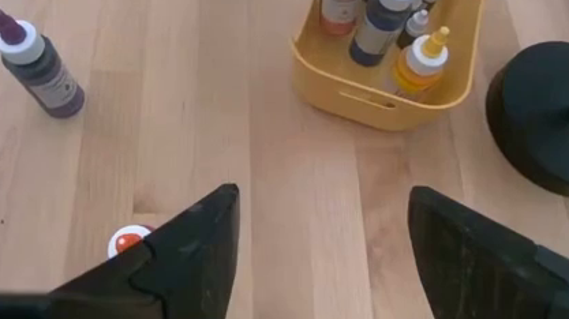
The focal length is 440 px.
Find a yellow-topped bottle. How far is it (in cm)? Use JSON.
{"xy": [418, 67], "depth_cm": 32.5}
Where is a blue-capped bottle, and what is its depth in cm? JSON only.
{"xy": [388, 10], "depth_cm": 35.2}
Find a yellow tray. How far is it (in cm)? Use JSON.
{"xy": [339, 85], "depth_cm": 34.0}
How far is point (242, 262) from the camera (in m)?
0.346
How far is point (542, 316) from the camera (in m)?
0.062
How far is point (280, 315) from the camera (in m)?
0.334
